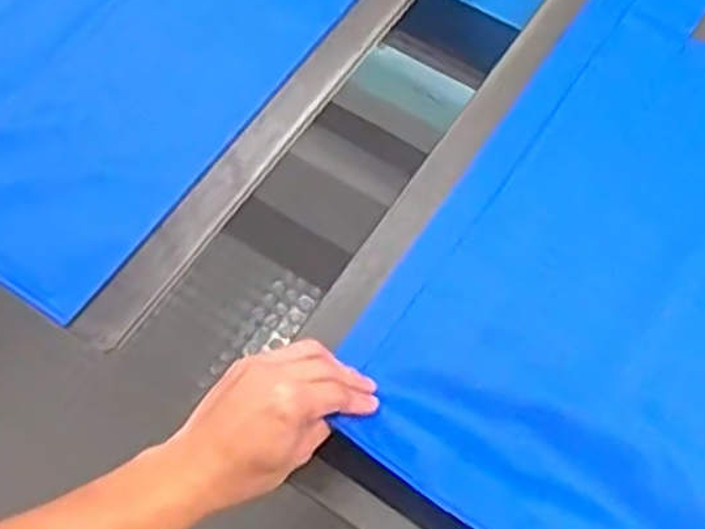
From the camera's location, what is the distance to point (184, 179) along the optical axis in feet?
2.443

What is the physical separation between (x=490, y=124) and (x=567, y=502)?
0.307 meters

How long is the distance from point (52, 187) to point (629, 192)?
0.466m

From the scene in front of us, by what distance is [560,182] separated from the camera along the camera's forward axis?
717 mm

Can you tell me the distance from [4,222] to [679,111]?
0.557 meters

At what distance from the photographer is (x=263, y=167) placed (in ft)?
2.460

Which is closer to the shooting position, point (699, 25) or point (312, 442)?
point (312, 442)

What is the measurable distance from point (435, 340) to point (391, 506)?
122 mm

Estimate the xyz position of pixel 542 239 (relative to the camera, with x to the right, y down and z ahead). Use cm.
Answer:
(15.0, -2.0, 70.0)

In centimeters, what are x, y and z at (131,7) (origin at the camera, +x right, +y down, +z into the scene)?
(-19.6, -23.1, 82.4)

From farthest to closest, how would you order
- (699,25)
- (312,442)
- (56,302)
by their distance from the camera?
(699,25) > (56,302) > (312,442)

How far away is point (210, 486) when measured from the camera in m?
0.563

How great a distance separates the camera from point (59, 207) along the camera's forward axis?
29.73 inches

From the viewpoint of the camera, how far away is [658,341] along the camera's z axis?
2.136ft

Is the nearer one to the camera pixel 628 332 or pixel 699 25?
pixel 628 332

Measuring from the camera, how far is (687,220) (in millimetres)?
687

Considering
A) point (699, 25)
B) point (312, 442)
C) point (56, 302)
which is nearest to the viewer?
point (312, 442)

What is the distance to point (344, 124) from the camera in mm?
1478

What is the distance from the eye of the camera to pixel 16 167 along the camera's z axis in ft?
2.514

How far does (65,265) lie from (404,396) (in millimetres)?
281

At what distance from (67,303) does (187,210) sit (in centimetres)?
11.3

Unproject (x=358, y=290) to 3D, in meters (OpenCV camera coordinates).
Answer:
(0.006, 0.019, 0.687)

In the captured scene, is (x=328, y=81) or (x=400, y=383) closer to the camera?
(x=400, y=383)
